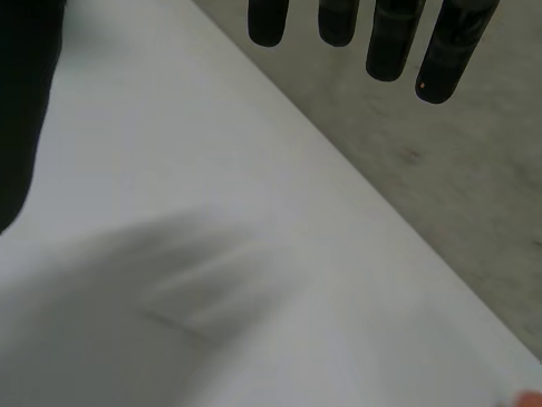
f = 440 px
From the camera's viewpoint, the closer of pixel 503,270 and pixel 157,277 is pixel 157,277.
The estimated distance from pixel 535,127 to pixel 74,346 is 0.602 m.
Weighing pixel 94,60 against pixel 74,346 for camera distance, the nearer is pixel 74,346.
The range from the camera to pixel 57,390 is 0.161 m.
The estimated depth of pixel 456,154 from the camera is 0.623 m.
